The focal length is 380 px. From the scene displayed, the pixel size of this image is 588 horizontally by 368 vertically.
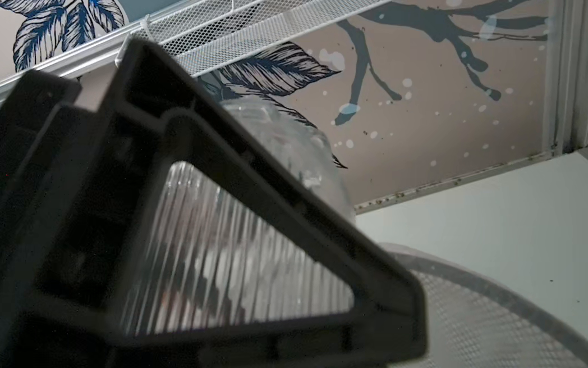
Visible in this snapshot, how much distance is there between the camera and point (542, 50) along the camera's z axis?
59.8 centimetres

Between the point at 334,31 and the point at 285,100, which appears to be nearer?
the point at 334,31

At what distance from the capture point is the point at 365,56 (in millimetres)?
562

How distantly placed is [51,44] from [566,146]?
30.74 inches

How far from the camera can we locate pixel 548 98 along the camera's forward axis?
2.112ft

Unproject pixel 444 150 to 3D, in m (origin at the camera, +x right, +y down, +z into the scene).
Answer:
(0.234, -0.055, 0.680)

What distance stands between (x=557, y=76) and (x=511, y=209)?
7.57 inches

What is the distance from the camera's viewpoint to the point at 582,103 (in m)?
0.624

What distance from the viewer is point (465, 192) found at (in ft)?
2.047

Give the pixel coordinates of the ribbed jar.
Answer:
(228, 258)

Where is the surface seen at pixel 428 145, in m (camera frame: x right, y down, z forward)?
(0.208, -0.063, 0.670)

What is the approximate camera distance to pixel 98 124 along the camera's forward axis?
5.8cm

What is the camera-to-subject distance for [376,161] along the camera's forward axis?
67.3cm

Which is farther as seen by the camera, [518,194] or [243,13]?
[518,194]

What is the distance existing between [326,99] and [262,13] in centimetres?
17.9

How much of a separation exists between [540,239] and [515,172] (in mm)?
115

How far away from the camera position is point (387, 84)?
0.593 meters

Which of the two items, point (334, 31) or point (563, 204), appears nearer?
point (334, 31)
